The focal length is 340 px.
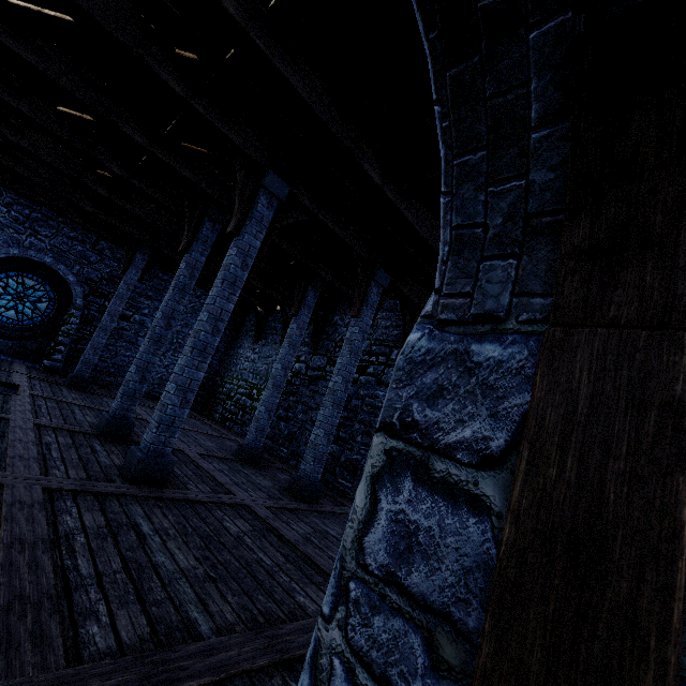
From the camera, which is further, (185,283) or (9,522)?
(185,283)

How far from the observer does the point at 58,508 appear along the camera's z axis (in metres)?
3.51

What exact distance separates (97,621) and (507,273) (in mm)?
3262

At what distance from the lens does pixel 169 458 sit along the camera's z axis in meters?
5.28

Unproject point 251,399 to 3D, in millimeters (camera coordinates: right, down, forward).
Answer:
(-3883, 2384, 14531)

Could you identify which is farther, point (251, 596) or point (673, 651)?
point (251, 596)

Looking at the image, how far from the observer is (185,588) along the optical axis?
2.93m

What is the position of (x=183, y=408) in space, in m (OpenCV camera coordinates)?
(-2.49, 1.03, 5.36)

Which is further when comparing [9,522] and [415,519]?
[9,522]

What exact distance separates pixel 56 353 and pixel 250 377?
7.13m

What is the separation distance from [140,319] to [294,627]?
49.4ft

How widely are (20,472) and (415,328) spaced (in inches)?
193

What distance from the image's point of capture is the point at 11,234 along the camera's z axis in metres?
12.0

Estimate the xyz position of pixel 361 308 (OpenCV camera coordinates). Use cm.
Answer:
(44, -82, 809)

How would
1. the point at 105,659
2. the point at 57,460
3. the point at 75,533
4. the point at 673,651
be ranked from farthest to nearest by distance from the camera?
the point at 57,460 → the point at 75,533 → the point at 105,659 → the point at 673,651

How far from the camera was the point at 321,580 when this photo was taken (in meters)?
3.91

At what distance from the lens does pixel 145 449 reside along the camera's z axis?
5.07 meters

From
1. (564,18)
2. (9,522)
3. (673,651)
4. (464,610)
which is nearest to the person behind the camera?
(673,651)

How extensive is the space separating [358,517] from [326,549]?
4018mm

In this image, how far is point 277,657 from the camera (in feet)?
8.05

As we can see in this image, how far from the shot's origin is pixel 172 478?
18.5ft

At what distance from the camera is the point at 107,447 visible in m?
6.11

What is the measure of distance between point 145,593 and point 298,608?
135cm
